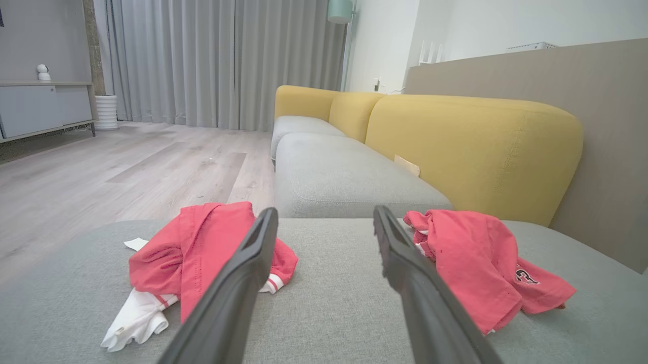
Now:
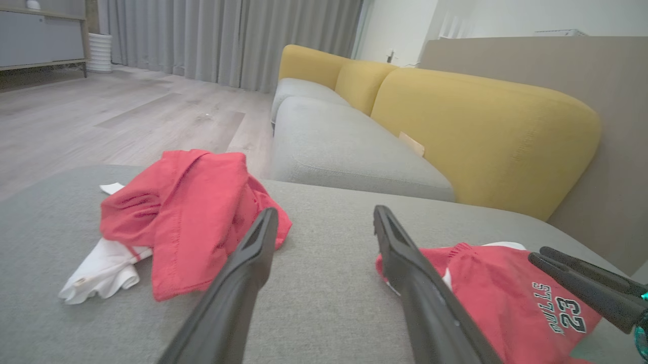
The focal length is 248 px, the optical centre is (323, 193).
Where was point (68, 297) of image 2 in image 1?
[109, 345]
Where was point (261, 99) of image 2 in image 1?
[260, 138]
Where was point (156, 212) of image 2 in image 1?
[179, 262]
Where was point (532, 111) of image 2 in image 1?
[513, 124]
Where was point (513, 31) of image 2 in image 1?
[487, 49]
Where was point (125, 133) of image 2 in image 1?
[135, 185]
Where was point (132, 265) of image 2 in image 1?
[161, 311]
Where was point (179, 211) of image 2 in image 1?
[199, 259]
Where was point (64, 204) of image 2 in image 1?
[94, 262]
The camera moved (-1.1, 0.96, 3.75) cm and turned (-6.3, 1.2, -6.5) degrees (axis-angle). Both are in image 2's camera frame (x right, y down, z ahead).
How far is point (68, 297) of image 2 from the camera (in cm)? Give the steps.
Match in image 1: (109, 345)
Lens distortion: too large to triangulate
Depth ≈ 18.1 cm
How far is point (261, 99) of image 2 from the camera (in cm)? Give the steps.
Match in image 1: (260, 138)
Lens distortion: small
Without the rotation = (260, 138) rotated by (6.3, -1.2, 6.5) degrees = (261, 101)
Shift in y = 101 - 99 = 2 px, too small to triangulate
Depth ≈ 298.4 cm
